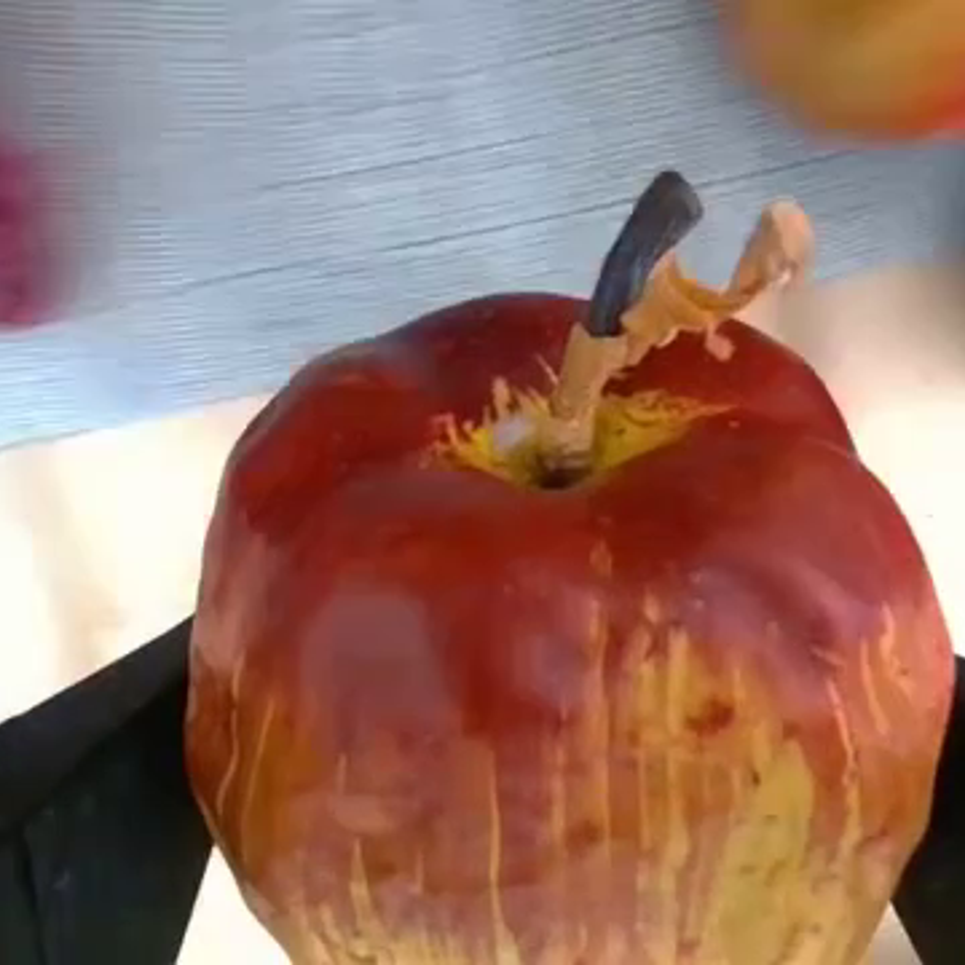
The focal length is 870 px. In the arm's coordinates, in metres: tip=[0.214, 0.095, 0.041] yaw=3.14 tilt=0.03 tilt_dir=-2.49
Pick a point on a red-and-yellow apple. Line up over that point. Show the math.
Red-and-yellow apple: at (572, 617)
Spot straight below the gripper: (543, 637)
Offset right in the image ≈ -0.003 m
Offset up in the image ≈ 0.023 m
Image right, in the arm's axes = (cos(yaw), sin(yaw)) = (cos(3.14), sin(3.14)) = (-1.000, 0.002)
Image up, in the arm's axes = (-sin(yaw), cos(yaw)) = (-0.002, -1.000)
Move = offset right × image right + offset up × image up = -0.003 × (-1.000, 0.002) + 0.023 × (-0.002, -1.000) = (0.003, -0.023) m
Target = tip + move = (0.214, 0.095) + (0.003, -0.023) = (0.217, 0.072) m
Length of the move = √(0.003² + (-0.023)²) = 0.023 m
Lined up already (within 0.02 m)? 0.023 ≥ 0.02, so no
